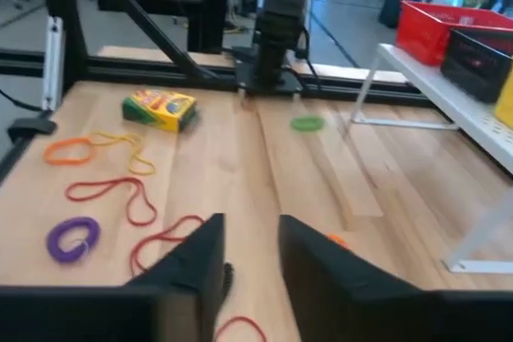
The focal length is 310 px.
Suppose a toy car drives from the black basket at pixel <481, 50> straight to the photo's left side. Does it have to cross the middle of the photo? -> Yes.
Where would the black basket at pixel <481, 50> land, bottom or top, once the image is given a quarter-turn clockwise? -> Bottom.
